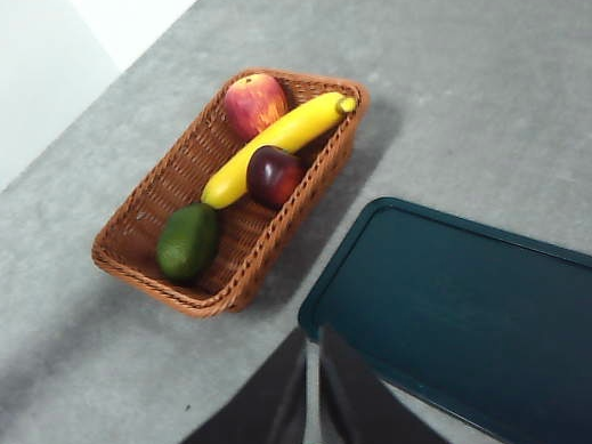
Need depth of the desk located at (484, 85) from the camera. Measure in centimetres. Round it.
It's roughly 57 cm from the lens.
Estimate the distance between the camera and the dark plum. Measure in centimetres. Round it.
Close to 49 cm.
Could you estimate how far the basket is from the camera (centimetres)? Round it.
56 cm, roughly.
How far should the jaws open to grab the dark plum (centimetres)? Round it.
5 cm, roughly.
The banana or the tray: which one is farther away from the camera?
My answer is the banana.
